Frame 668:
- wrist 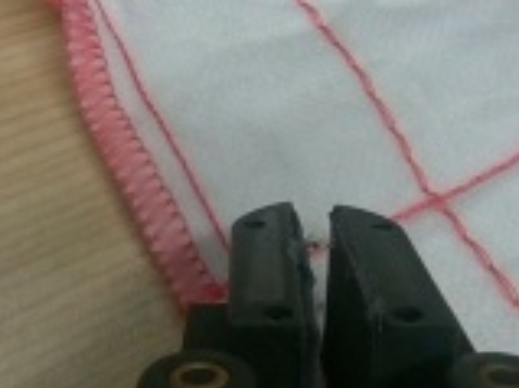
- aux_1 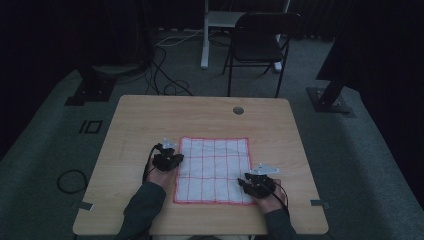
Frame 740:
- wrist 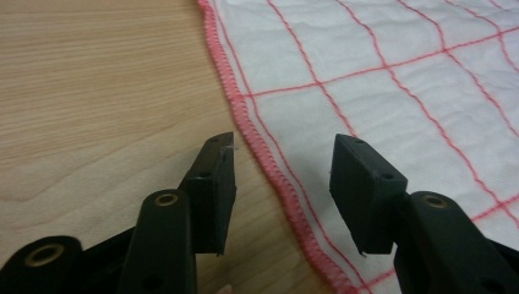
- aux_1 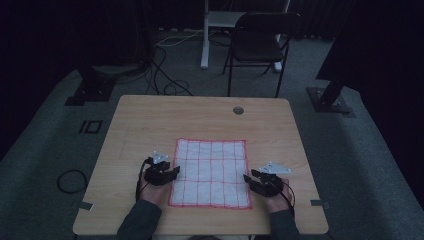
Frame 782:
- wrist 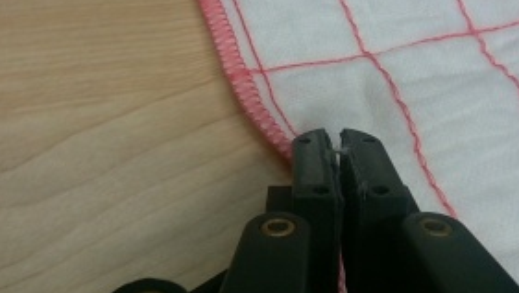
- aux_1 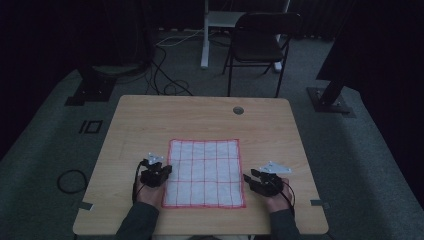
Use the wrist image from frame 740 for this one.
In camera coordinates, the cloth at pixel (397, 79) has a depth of 156 mm.
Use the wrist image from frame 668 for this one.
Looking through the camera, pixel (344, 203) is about 111 mm away.
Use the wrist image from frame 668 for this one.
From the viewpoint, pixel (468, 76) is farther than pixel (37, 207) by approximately 29 mm.
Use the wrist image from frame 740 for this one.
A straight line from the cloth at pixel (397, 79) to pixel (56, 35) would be 185 mm long.
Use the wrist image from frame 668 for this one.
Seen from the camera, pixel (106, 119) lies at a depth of 124 mm.
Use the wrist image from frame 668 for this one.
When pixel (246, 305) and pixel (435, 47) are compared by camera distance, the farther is pixel (435, 47).
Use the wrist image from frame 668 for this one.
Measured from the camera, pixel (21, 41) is 131 mm away.
